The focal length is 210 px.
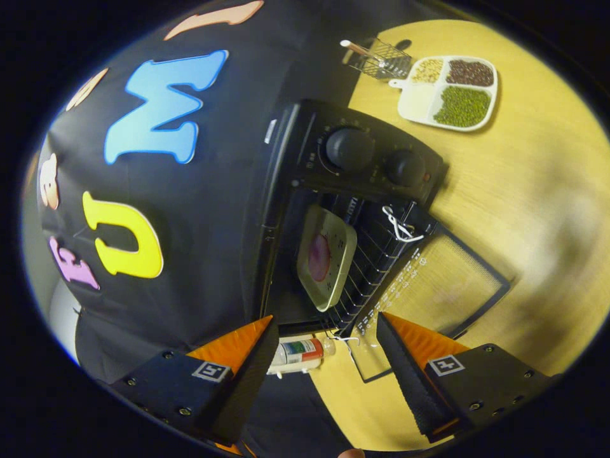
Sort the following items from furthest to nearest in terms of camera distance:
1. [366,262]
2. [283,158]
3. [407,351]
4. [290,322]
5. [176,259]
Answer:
[176,259] → [290,322] → [366,262] → [283,158] → [407,351]

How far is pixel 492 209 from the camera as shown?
133mm

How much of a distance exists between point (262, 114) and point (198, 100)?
0.16 metres

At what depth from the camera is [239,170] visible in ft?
1.45

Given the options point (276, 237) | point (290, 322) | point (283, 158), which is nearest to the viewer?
point (283, 158)

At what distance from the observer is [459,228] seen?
0.559ft

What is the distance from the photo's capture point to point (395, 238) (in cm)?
17.9

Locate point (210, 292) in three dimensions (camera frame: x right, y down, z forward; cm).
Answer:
(-34.0, 24.8, 63.2)

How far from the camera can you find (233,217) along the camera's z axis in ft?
1.67

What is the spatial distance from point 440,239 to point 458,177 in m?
0.09

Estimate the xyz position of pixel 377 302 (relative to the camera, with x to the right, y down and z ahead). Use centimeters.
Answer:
(9.1, 10.6, 23.2)

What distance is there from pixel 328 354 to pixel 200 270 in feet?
1.54

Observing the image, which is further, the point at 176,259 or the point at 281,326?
the point at 176,259

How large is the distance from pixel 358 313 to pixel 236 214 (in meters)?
0.40

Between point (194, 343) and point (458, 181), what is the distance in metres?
1.15

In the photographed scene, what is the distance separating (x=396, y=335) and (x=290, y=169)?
0.461ft

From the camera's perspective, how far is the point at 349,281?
24.8 centimetres

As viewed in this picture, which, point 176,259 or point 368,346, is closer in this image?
point 368,346

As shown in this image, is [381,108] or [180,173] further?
[180,173]

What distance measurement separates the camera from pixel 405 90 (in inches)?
8.20

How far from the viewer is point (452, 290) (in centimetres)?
13.9

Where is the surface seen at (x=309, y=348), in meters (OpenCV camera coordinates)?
(0.005, 0.288, 0.363)

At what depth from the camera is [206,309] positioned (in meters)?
0.66
